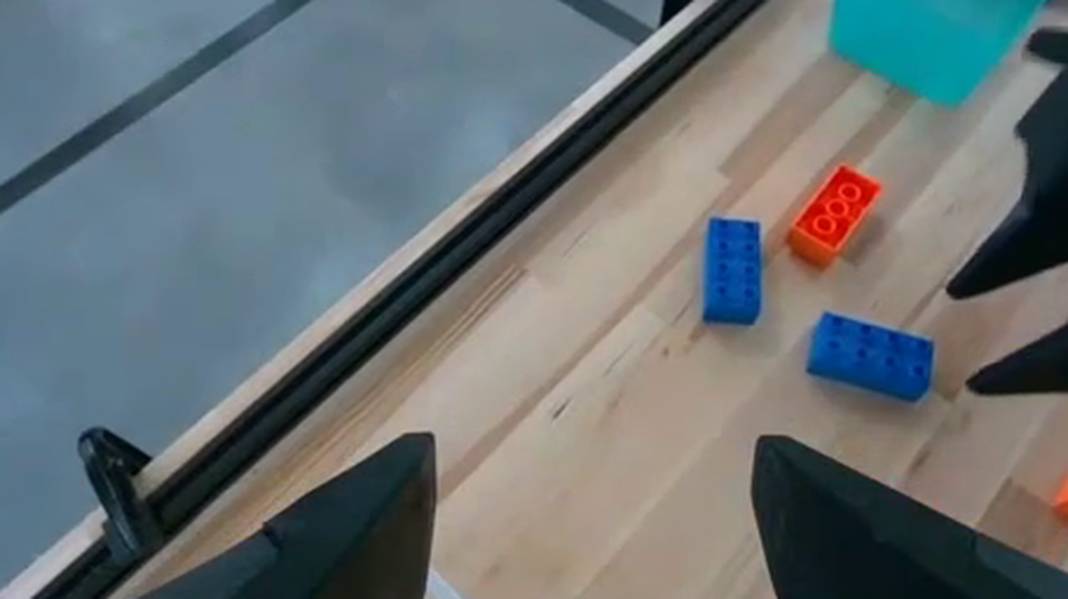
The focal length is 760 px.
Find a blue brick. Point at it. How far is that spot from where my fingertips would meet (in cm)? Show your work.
Where the fingertips would meet: at (609, 474), depth: about 11.0 cm
Blue brick: at (870, 356), depth: about 42.4 cm
Forward = object depth - fingertip depth = 42.4 - 11.0 = 31.4 cm
Right of the fingertips: about 17.5 cm
Down from the fingertips: about -1.0 cm
Total distance = sqrt(forward^2 + right^2 + down^2) = sqrt(31.4^2 + 17.5^2 + (-1.0)^2) = 36.0 cm
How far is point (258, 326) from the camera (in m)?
1.51
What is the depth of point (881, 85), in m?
0.54
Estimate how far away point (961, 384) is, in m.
0.43
